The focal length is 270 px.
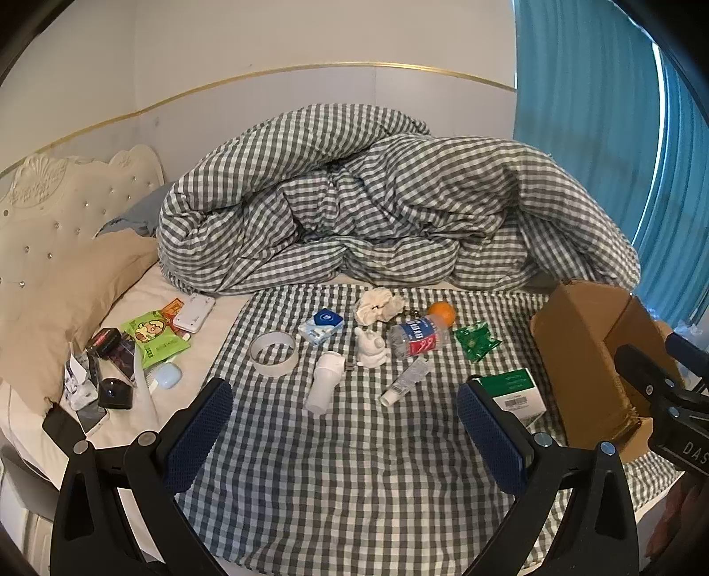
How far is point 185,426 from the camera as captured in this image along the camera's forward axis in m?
0.07

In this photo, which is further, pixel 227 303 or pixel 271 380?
pixel 227 303

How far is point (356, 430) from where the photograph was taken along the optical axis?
0.36m

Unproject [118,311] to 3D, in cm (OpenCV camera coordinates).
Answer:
(-60.7, 2.2, 55.4)

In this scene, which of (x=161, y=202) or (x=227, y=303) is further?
(x=161, y=202)

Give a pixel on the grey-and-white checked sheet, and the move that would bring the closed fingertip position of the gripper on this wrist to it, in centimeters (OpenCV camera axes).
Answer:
[354, 465], offset (1.4, 17.5, 18.2)

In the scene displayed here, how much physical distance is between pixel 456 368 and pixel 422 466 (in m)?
0.19

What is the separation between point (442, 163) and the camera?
1.428 ft

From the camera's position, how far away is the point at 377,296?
1.680 feet

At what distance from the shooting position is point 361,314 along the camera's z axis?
51.1cm

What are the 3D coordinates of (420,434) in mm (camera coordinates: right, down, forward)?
(107, 184, 343)

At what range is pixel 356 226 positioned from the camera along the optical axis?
563 mm

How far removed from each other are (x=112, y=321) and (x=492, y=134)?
170.8 cm

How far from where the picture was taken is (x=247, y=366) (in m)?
0.45

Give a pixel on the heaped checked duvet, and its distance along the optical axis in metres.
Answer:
(377, 199), 0.517 metres

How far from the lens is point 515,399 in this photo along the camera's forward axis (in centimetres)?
29.1

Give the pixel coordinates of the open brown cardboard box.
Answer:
[584, 363]

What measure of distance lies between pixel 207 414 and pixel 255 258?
51.1 centimetres

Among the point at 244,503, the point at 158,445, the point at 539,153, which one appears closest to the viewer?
the point at 158,445

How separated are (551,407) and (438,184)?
0.45 meters
